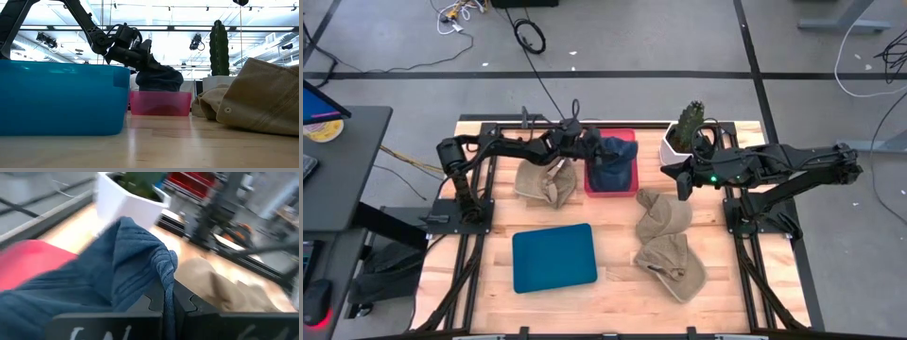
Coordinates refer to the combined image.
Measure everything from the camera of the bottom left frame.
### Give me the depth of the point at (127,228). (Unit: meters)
0.142 m.

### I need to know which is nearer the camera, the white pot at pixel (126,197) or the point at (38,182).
The white pot at pixel (126,197).

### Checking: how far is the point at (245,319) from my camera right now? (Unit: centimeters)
3.4 cm.

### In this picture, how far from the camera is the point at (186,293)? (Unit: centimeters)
7.6 cm.

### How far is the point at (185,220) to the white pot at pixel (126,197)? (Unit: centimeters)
39.8 cm.

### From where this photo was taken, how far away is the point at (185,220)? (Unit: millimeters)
586 mm.

